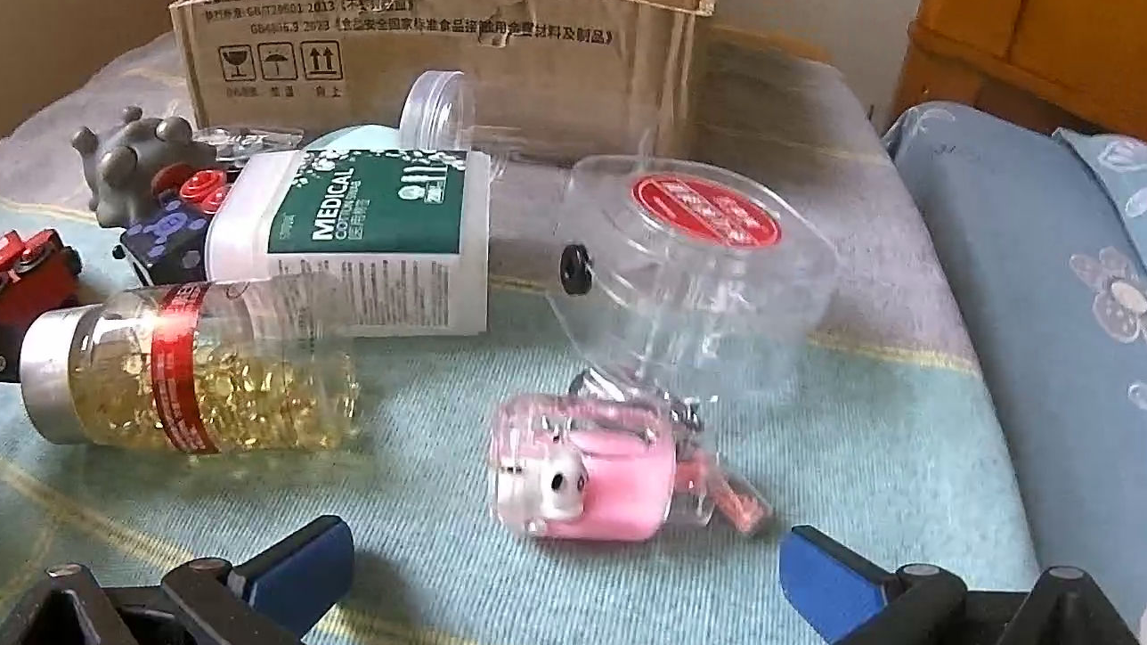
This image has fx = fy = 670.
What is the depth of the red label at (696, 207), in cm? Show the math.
Actual size ≈ 4.5 cm
Edge pixels: (632, 189), (780, 231)
Size in the image = sqrt((780 - 632)^2 + (231 - 189)^2) = 154 px
Depth = focal length * actual size / size in the image = 670 * 4.5 / 154 = 19.6 cm
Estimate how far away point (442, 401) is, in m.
0.19
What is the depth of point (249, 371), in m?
0.15
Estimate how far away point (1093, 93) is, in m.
0.59
